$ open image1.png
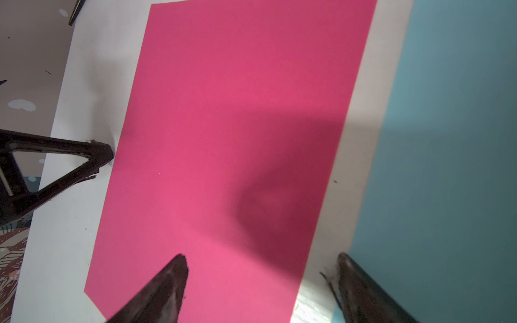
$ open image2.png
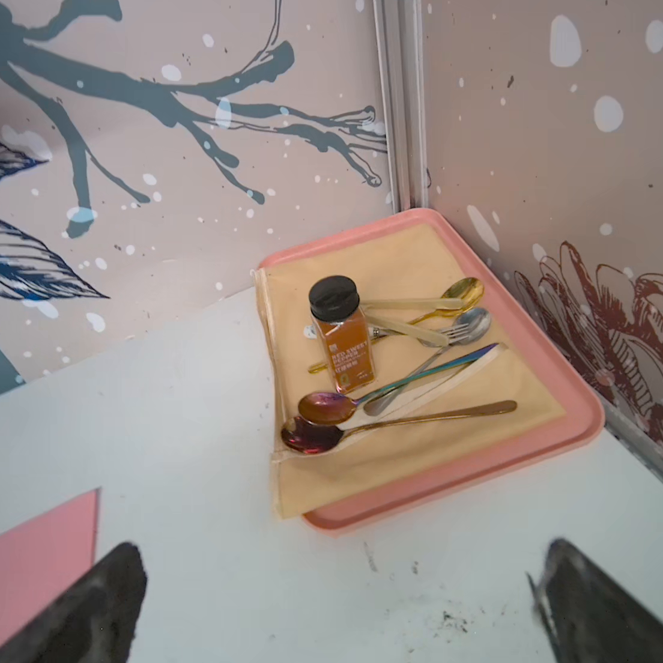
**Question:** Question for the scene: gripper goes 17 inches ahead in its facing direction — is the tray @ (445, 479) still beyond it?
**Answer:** No

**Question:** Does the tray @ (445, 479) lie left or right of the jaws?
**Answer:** Right

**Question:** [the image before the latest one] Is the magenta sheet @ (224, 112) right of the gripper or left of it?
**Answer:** Left

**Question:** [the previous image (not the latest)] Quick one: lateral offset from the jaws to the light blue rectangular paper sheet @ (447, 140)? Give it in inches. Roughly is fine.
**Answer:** Right: 3 inches

